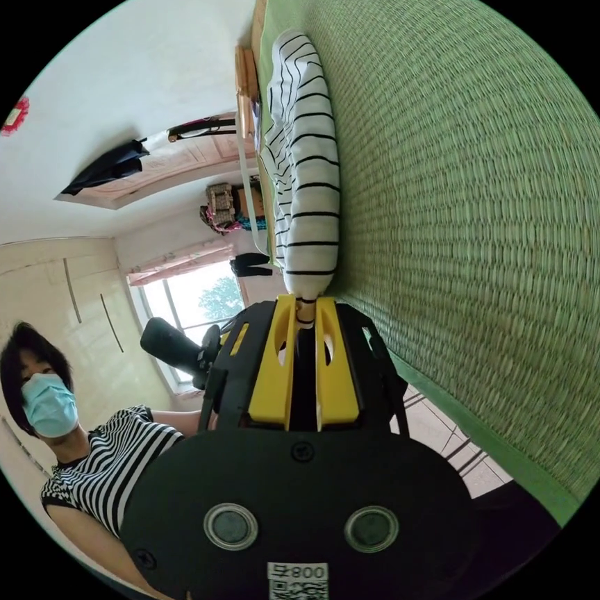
- From this vantage point, how far off is the spot at pixel x=267, y=184?
- 0.70 metres
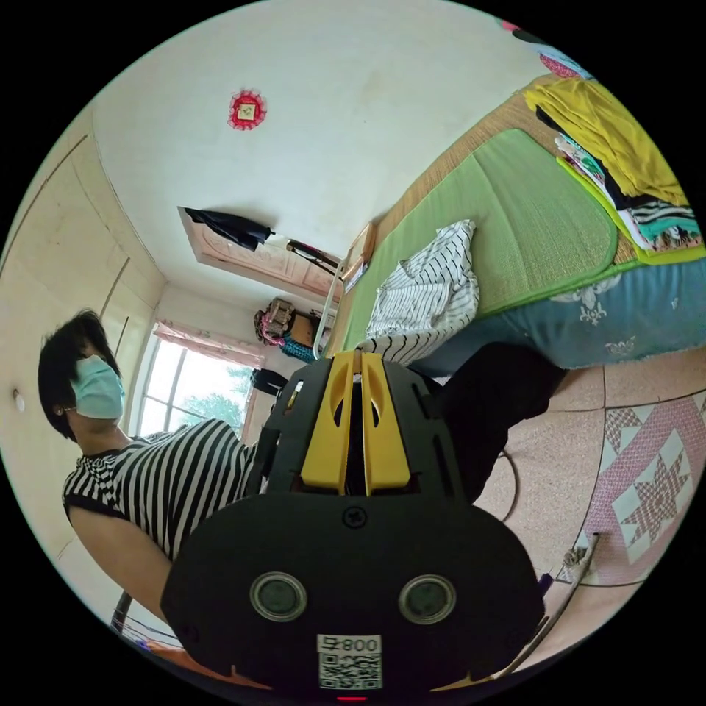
- From this vantage point, how far off is the spot at pixel x=262, y=296?
- 2.60 metres
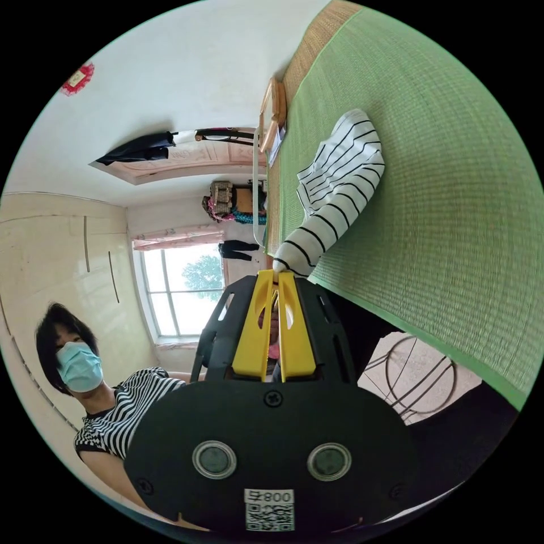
- From this vantage point, how far off is the spot at pixel x=136, y=328?
- 2.64 metres
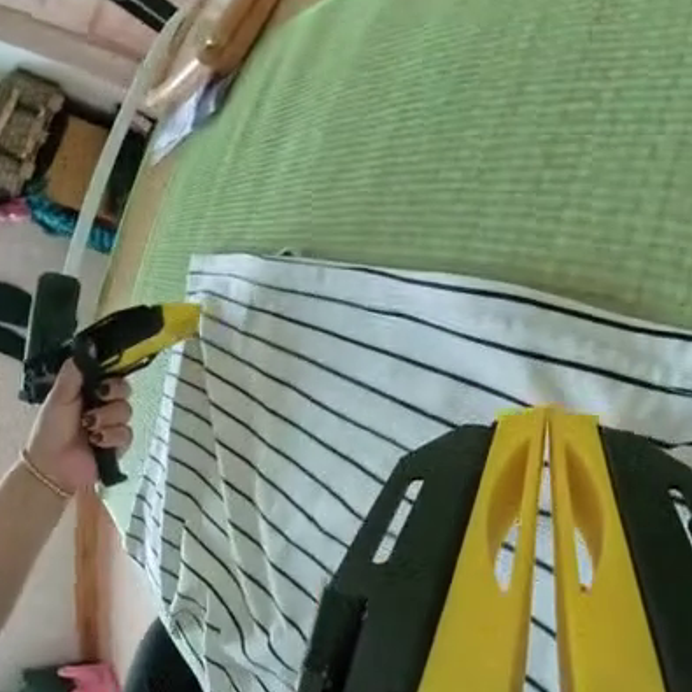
- From this vantage point, how far off is the spot at pixel x=156, y=209?
- 0.84 metres
